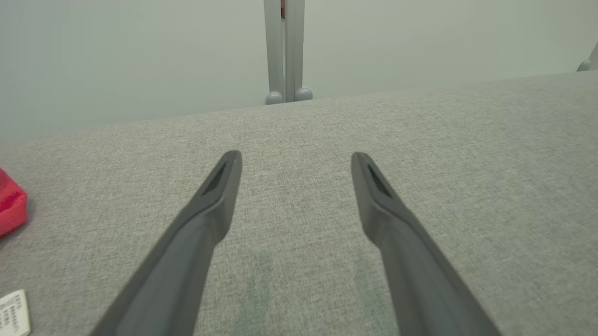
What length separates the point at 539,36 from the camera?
693mm

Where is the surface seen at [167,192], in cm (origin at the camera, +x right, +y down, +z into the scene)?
(-8.4, 1.6, 17.3)

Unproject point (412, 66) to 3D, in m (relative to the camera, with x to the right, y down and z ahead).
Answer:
(0.274, -0.245, 0.646)

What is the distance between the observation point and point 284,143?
8.51 inches

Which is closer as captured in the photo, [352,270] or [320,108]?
[352,270]

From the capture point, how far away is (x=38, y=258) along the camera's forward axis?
13.5 centimetres

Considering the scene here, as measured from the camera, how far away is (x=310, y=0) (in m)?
0.494

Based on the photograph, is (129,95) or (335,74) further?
(335,74)

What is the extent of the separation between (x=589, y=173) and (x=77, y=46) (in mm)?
668

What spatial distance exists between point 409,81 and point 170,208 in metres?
0.663

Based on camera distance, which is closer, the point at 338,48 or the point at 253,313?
the point at 253,313

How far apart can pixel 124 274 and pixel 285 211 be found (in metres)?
0.087

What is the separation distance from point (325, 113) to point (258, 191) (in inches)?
5.00

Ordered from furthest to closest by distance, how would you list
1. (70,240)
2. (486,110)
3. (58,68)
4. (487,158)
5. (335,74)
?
(335,74) > (58,68) > (486,110) > (487,158) > (70,240)

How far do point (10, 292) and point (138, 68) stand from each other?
466 mm

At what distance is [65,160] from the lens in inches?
7.97

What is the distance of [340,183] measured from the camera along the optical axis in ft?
0.588

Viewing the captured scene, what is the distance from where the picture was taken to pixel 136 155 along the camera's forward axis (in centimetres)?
20.5

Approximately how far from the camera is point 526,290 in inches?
5.01

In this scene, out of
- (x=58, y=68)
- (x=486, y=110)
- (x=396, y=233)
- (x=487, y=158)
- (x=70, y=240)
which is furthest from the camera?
(x=58, y=68)

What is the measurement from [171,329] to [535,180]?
22.3 centimetres

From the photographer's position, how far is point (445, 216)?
0.522 ft

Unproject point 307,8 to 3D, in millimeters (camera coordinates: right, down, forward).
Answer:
(18, -309, 501)
